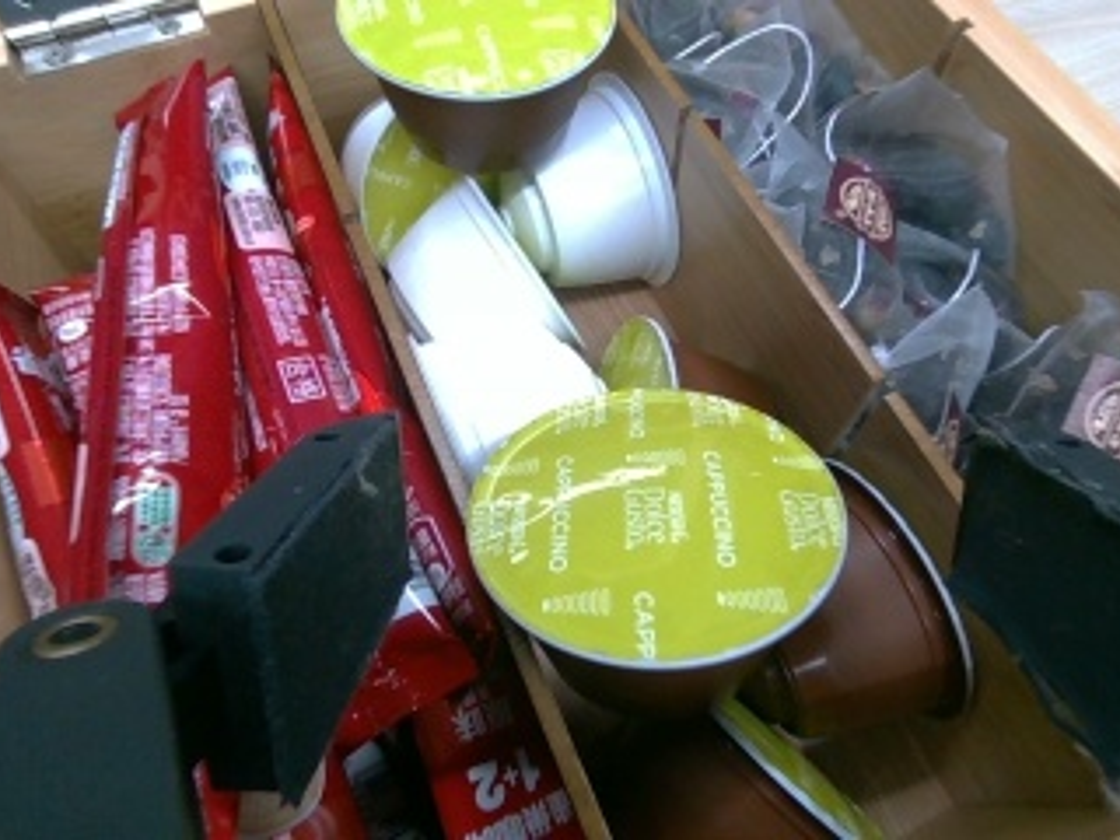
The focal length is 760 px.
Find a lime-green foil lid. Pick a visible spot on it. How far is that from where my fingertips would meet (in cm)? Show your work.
Where the fingertips would meet: at (681, 470), depth: about 11.4 cm
Lime-green foil lid: at (656, 523), depth: about 10.4 cm
Forward = object depth - fingertip depth = 10.4 - 11.4 = -1.0 cm
Right of the fingertips: about -0.4 cm
Down from the fingertips: about 0.7 cm
Distance = sqrt(forward^2 + right^2 + down^2) = sqrt((-1.0)^2 + (-0.4)^2 + 0.7^2) = 1.3 cm
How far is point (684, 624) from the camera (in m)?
0.09
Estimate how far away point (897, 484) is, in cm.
12.8
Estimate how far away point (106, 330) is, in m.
0.12
